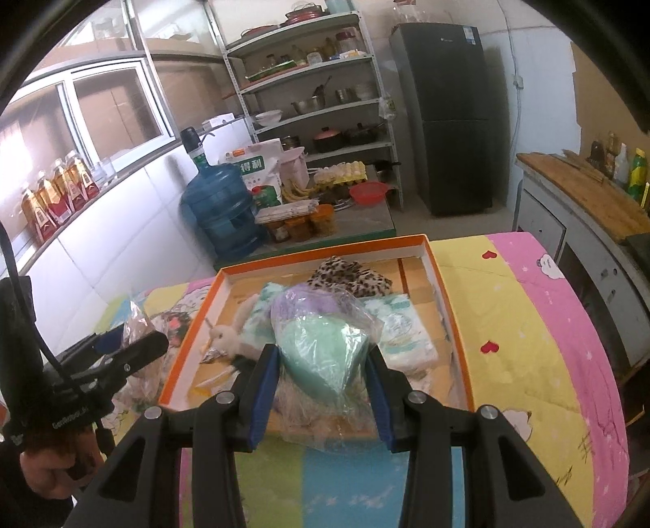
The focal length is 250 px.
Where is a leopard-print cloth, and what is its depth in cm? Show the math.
Pixel: (352, 274)
Edge pixels: (315, 269), (392, 287)
Apparent size = √((392 − 315)² + (287 − 269)²) = 79 px
Real size ≈ 9.6 cm
Depth = focal length × real size / apparent size = 250 × 9.6 / 79 = 30.4 cm
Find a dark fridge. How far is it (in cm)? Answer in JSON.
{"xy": [451, 118], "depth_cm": 121.6}
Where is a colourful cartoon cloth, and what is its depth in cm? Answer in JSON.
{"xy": [524, 325], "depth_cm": 19.3}
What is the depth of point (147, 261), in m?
0.702
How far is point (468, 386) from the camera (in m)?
0.154
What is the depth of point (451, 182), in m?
1.537
